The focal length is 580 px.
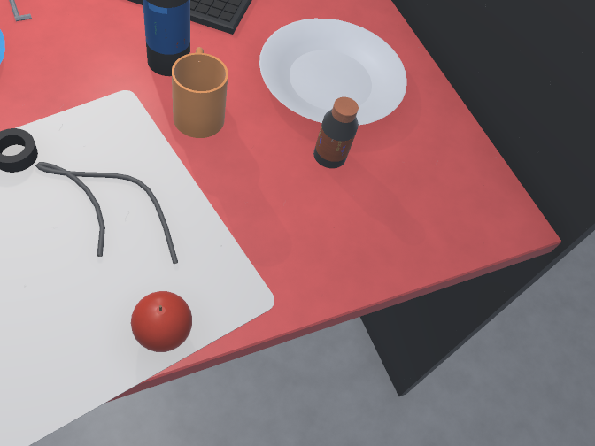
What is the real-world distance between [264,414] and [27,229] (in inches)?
31.03

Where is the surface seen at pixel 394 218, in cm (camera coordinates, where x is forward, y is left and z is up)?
(74.5, -12.3, 0.6)

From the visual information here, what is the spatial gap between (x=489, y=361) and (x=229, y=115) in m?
0.98

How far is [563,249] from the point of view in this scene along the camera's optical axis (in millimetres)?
769

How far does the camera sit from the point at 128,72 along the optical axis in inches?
31.66

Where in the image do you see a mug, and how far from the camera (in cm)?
[199,105], 71.1 cm

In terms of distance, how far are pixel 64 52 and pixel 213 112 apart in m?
0.25

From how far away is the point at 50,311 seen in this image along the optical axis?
1.995 feet

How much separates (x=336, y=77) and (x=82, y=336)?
19.83 inches

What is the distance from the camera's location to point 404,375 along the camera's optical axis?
4.262ft

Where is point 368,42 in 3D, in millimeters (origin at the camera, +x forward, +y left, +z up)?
(886, -107, 273)

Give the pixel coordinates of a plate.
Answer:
[332, 69]

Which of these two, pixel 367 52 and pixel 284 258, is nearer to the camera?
pixel 284 258

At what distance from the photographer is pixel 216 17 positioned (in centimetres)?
86.8

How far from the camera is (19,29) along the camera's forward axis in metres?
0.81

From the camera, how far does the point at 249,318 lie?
2.103 feet

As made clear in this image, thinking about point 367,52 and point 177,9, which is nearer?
point 177,9

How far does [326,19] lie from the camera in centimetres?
88.8
